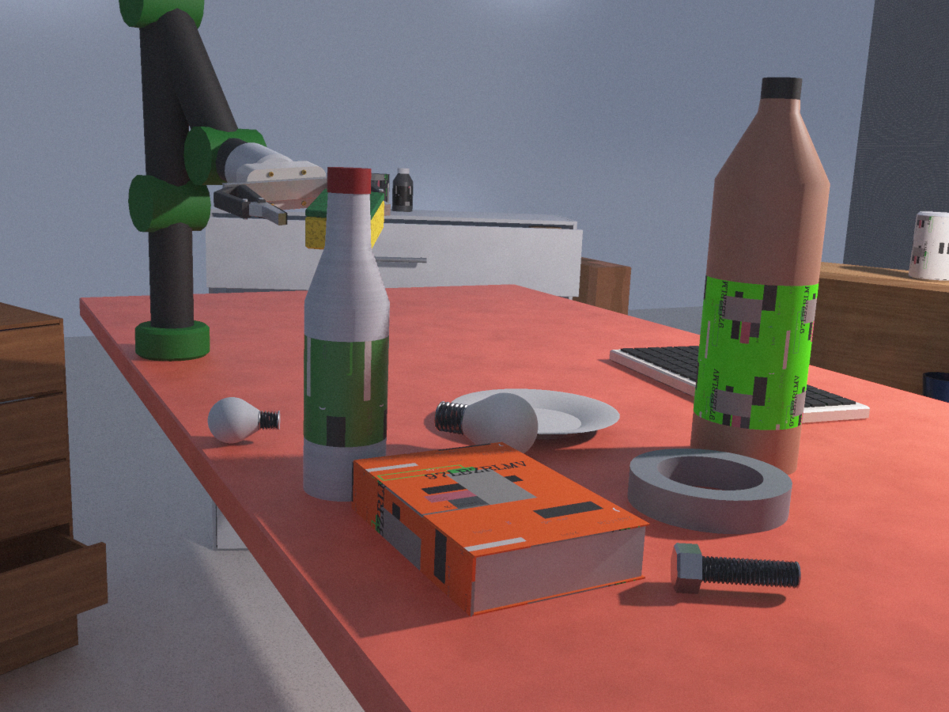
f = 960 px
Is it the case that the bottle at column 761, row 285 is closer to the camera than the book at column 497, row 525?
(A) No
(B) Yes
(A)
How far into the scene is the spot at column 164, row 543, counting from the camera?
(A) 242 cm
(B) 127 cm
(A)
How much is the distance from the bottle at column 761, row 285 to the book at column 497, row 525?
(A) 32 cm
(B) 7 cm
(C) 66 cm
(D) 15 cm
(A)
Say the depth of the bulb at column 239, row 420.
(A) 55 cm
(B) 39 cm
(C) 78 cm
(C)
Tell me how far it is between the spot at column 757, row 603 and the bulb at column 239, row 420.
(A) 81 cm
(B) 43 cm
(B)
Which is farther out, the spot at column 358, row 483 or the spot at column 757, row 603?
(A) the spot at column 358, row 483
(B) the spot at column 757, row 603
(A)
Measure the spot at column 164, row 543 to the spot at column 562, row 702, straight line.
(A) 435 cm
(B) 216 cm
(B)
How far away from the viewer does the spot at column 570, row 498 sit?
(A) 60 cm
(B) 30 cm
(C) 120 cm
(A)
